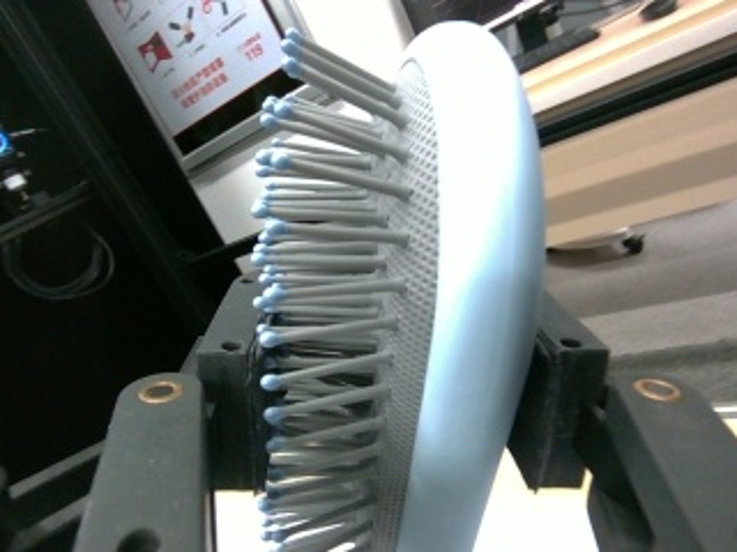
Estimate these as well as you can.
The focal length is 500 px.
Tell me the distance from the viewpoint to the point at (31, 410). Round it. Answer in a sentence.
Judging by eye, the point at (31, 410) is 4 feet from the camera.

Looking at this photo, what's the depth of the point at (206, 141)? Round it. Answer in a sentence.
In camera coordinates, the point at (206, 141) has a depth of 5 feet.

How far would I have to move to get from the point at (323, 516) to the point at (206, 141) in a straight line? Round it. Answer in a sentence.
Measured in 3D, the distance from the point at (323, 516) to the point at (206, 141) is 5 feet.

